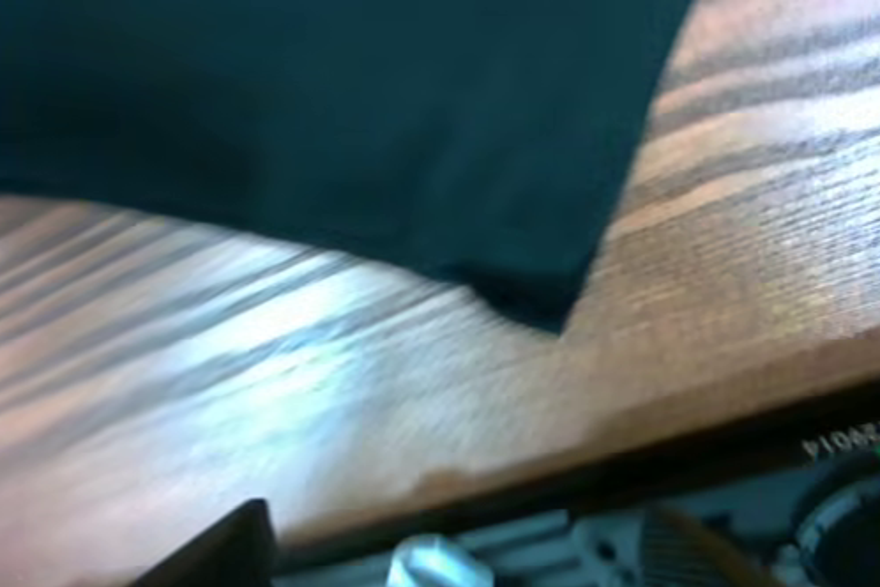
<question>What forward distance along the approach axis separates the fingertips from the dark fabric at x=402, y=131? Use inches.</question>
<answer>3.2</answer>
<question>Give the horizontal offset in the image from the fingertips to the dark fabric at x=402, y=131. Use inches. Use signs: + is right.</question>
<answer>-0.7</answer>
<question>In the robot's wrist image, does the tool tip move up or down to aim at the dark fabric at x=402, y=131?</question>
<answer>up</answer>
